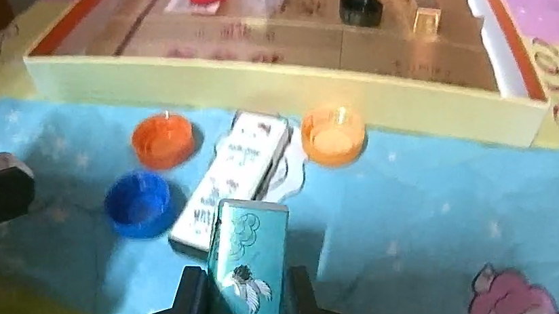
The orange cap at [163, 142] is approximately 1.2 inches in width.
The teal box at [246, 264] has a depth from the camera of 4.7 inches.
